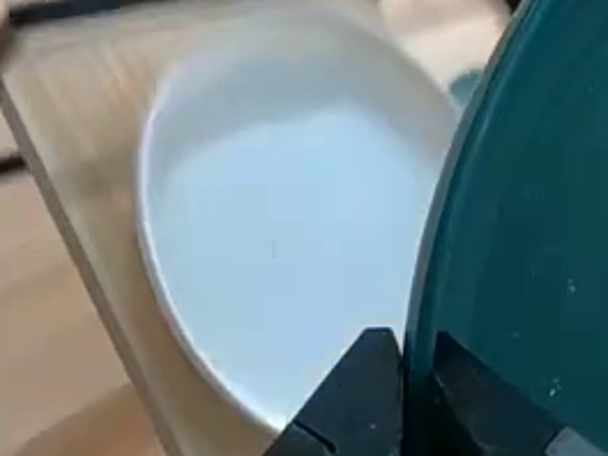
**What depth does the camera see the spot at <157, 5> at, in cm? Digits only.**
30.1

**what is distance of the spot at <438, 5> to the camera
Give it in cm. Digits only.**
65.7

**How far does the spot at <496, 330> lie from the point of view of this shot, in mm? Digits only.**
121

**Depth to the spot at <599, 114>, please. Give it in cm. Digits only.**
12.2

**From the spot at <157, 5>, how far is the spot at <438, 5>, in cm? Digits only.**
41.3

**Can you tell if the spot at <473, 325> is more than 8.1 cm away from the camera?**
Yes

